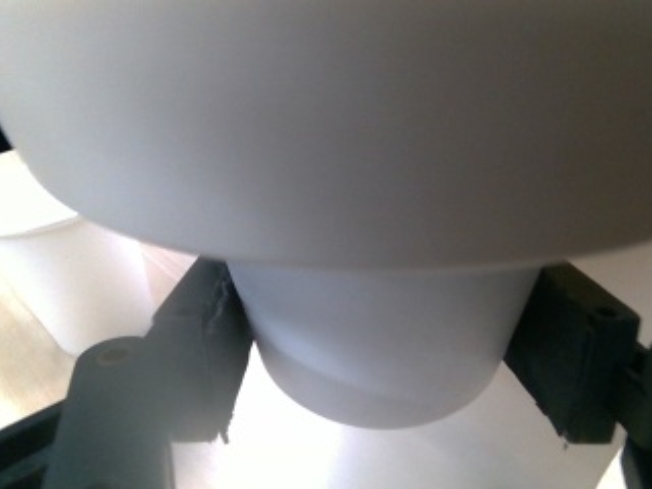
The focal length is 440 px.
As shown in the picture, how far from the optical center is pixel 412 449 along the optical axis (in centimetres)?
17.9

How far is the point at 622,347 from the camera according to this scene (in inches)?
2.65

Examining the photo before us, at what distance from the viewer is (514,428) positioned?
0.505 feet

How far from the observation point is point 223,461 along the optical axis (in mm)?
191

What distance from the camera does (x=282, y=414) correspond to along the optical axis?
0.209 metres

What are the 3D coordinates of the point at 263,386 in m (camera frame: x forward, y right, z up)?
(0.224, -0.031, -0.071)

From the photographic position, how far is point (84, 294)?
22.0 cm

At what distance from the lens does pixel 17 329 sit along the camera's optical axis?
26.5 centimetres

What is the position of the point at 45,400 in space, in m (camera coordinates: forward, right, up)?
(0.222, -0.140, -0.078)

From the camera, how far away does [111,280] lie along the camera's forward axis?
0.743ft

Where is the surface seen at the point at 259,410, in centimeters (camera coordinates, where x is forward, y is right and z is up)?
(21.1, -3.1, -7.9)

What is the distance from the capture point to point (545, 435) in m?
0.145
